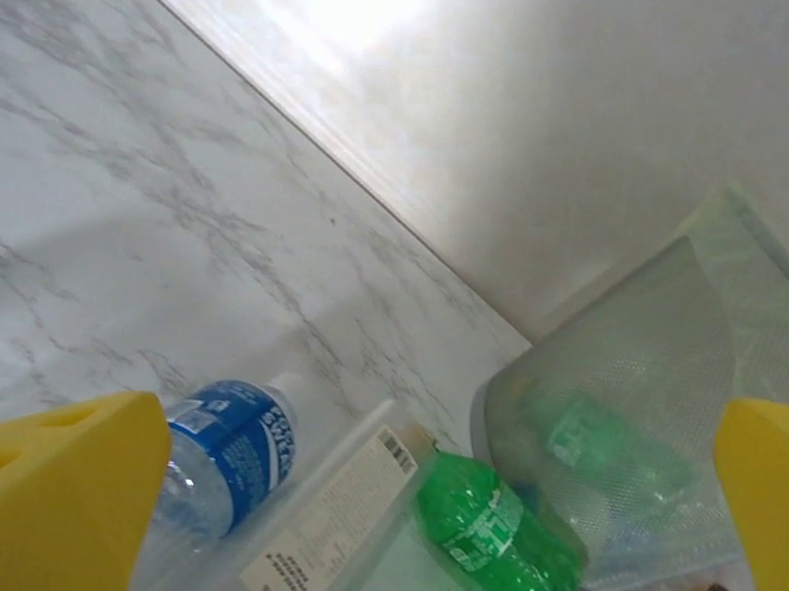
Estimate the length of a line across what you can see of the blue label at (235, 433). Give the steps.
True size ≈ 5.9 cm
Edges: (207, 385), (270, 491)
Size in the image = sqrt((270 - 207)^2 + (491 - 385)^2) = 123 px
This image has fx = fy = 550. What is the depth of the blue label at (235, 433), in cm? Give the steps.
Distance from the camera = focal length * true size / size in the image = 550 * 5.9 / 123 = 26.4 cm
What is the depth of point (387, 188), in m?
0.611
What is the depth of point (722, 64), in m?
0.493
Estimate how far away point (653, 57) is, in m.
0.499
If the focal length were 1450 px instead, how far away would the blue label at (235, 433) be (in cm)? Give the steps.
Distance from the camera = focal length * true size / size in the image = 1450 * 5.9 / 123 = 69.6 cm
